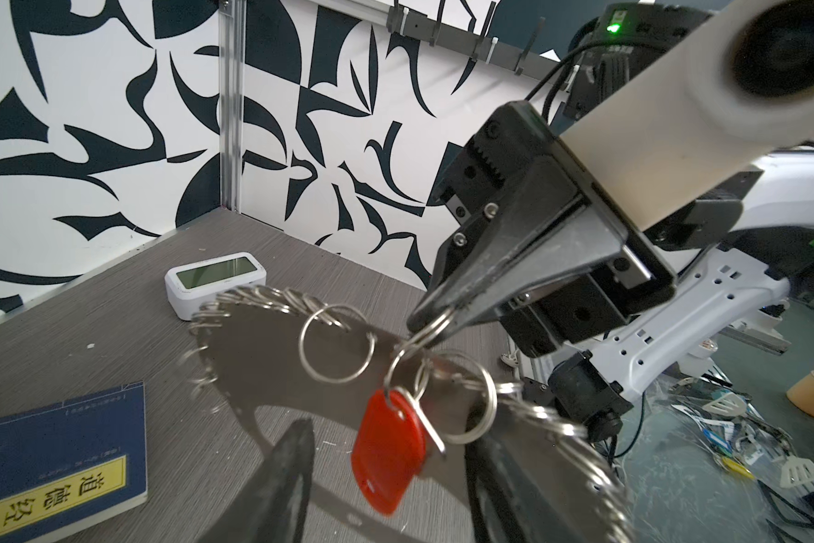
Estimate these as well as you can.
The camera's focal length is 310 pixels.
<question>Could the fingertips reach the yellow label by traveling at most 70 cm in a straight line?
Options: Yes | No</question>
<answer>Yes</answer>
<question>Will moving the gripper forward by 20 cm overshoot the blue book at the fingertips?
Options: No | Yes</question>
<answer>Yes</answer>
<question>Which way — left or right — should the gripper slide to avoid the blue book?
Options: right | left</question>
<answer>right</answer>
